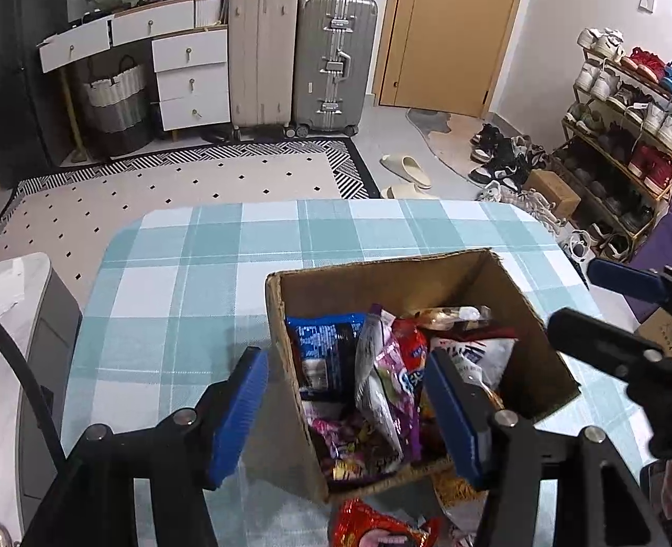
What depth does the camera see the cardboard box near (506, 277) at (millimetres)? If it isn't there, say skip. Answer: The cardboard box near (506, 277) sits 297mm from the camera.
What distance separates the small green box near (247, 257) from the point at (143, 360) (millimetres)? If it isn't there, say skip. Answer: skip
Find the distance between the point at (200, 150) and the point at (592, 185). Answer in millimetres. Answer: A string stretched from the point at (200, 150) to the point at (592, 185) would measure 2372mm.
Is the point at (380, 76) further back in the scene than the point at (190, 40)? (yes/no) Answer: yes
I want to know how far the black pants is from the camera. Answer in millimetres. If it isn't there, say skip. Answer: skip
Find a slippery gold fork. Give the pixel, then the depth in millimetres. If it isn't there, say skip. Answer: skip
